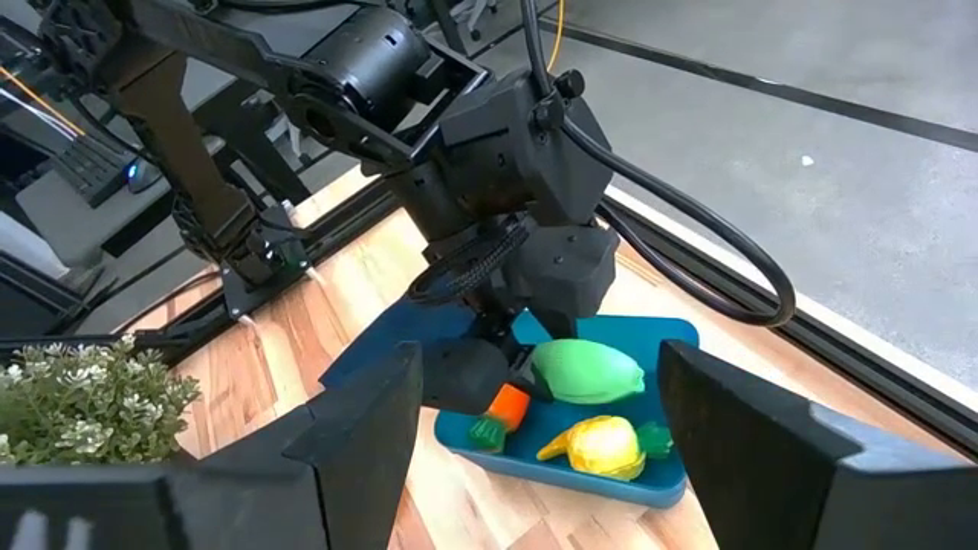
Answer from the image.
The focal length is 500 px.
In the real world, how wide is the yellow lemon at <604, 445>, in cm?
4.1 cm
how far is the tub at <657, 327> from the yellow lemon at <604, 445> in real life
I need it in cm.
9.8 cm
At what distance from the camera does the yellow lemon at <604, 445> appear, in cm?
34.3 cm
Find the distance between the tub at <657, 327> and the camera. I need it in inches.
14.9 in
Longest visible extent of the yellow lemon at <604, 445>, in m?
0.063 m
